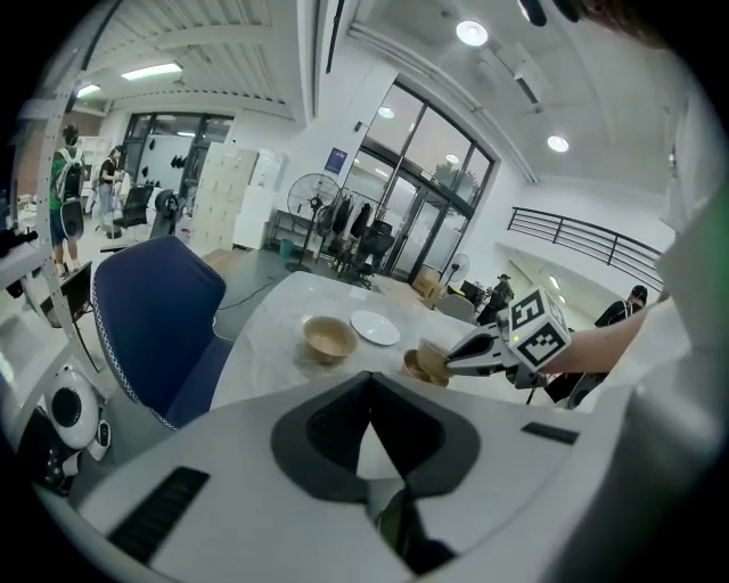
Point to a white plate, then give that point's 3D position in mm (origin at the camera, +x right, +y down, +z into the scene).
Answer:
(374, 328), at (18, 113, 497)

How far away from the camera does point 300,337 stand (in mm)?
352

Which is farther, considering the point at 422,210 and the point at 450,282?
the point at 450,282

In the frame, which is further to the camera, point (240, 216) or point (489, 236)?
point (489, 236)

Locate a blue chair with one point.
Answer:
[154, 325]

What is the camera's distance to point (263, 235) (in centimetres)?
260.2

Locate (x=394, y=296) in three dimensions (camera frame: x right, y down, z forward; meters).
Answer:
(0.511, 0.126, 3.274)

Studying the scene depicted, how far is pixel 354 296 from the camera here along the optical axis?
2.154ft

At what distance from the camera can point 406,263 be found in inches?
175.29

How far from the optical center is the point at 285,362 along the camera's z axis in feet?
0.92

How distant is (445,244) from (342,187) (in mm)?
3170

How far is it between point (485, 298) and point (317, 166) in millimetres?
5363

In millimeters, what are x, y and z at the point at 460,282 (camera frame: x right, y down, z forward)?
(2714, -209, 4679)

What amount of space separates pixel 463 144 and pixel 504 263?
396.6 cm

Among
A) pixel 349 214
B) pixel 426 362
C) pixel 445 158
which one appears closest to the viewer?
pixel 426 362

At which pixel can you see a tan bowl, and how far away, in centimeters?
[327,337], 37.3 centimeters

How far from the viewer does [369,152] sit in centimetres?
302.6

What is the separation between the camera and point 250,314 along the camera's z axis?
1.29 metres

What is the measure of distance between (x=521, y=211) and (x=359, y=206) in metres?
4.90

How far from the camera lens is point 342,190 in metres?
3.09
